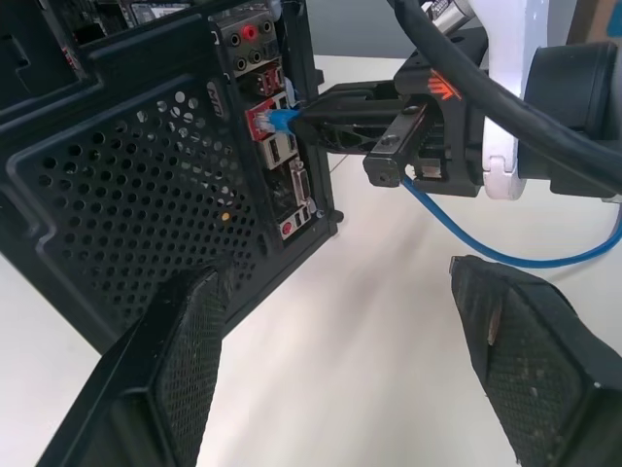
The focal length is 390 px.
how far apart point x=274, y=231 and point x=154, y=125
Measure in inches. roughly 4.5 in
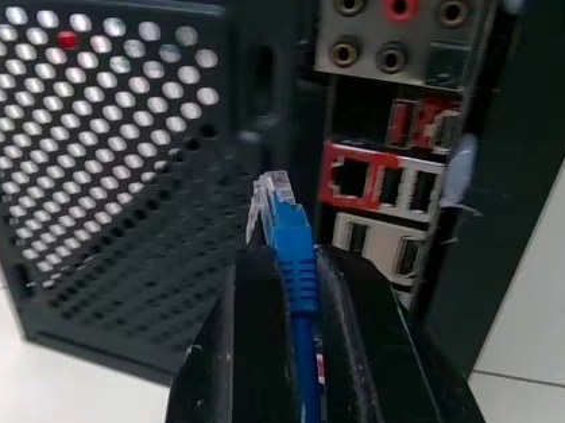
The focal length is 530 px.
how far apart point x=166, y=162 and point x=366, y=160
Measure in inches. roughly 2.3 in
